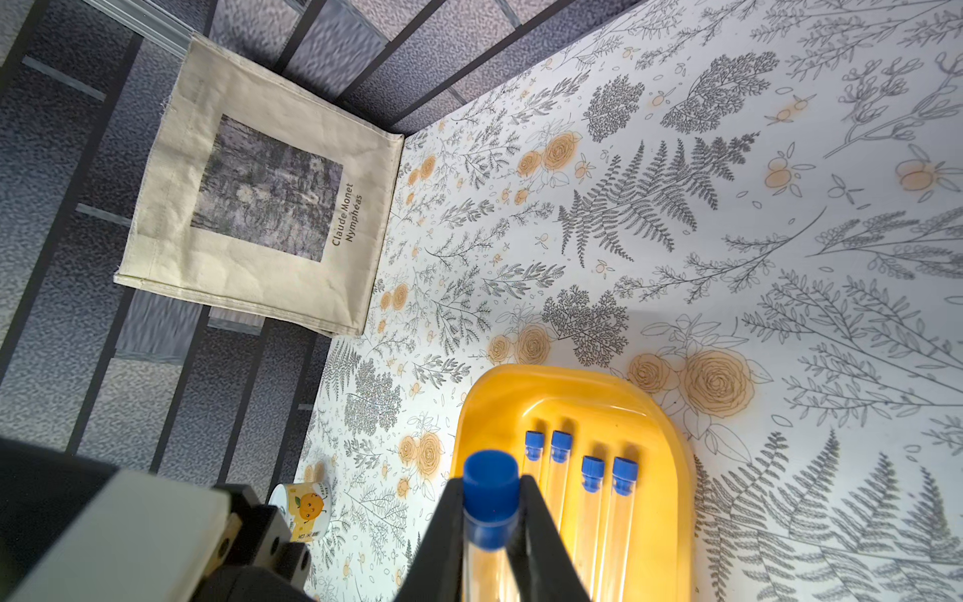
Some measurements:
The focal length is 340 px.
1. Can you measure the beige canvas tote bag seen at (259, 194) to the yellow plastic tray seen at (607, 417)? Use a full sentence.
The segment joining the beige canvas tote bag seen at (259, 194) and the yellow plastic tray seen at (607, 417) has a length of 544mm.
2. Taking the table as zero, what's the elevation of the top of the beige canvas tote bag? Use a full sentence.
The top of the beige canvas tote bag is 289mm above the table.
